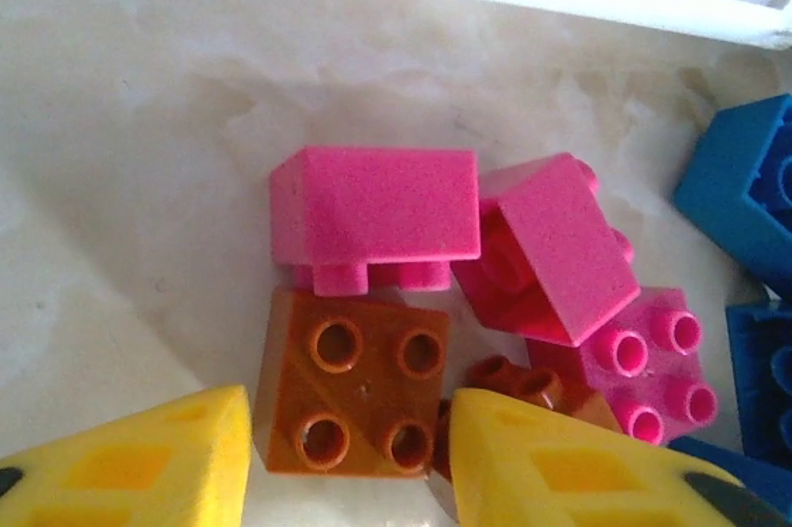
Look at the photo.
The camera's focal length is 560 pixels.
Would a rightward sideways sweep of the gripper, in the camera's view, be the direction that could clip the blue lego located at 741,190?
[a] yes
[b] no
a
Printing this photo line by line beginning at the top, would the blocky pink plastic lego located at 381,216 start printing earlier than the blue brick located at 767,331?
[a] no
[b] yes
b
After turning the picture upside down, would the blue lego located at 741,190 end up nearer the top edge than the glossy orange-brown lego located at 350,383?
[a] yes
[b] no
b
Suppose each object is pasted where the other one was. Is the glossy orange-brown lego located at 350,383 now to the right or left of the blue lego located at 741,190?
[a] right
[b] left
a
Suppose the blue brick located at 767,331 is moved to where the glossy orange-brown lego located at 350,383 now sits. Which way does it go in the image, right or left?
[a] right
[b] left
b
